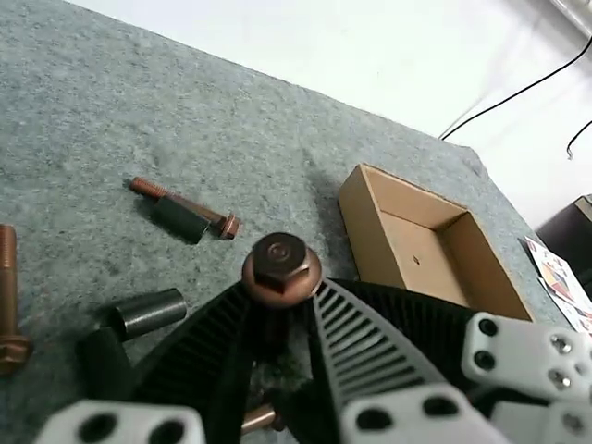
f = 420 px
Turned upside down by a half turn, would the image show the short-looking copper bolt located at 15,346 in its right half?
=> yes
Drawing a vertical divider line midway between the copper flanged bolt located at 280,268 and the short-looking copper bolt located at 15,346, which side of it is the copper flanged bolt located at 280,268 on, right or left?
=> right
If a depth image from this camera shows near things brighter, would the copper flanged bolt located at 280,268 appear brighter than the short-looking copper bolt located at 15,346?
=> yes
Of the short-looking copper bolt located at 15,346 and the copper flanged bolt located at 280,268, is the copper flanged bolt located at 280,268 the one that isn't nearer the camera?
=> no
